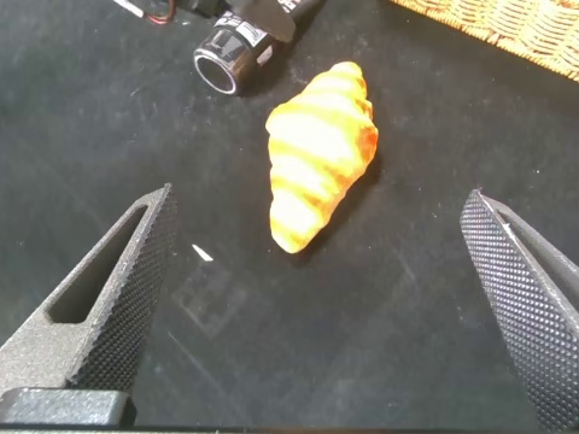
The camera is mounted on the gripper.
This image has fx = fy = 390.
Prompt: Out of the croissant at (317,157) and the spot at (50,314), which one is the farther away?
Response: the croissant at (317,157)

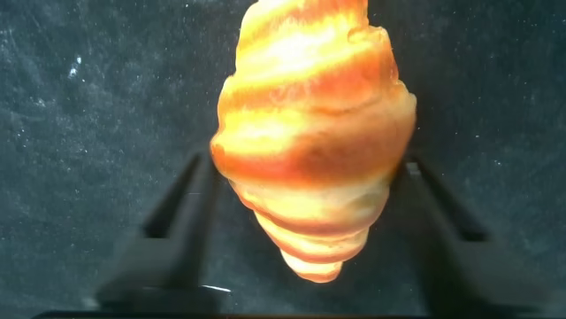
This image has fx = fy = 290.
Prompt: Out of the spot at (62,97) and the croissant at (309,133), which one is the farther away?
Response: the spot at (62,97)

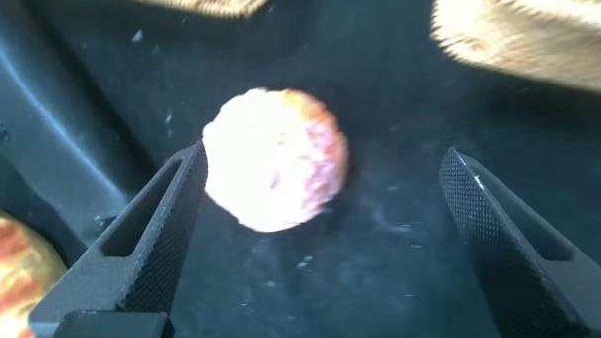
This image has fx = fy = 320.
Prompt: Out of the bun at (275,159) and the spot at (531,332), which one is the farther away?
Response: the bun at (275,159)

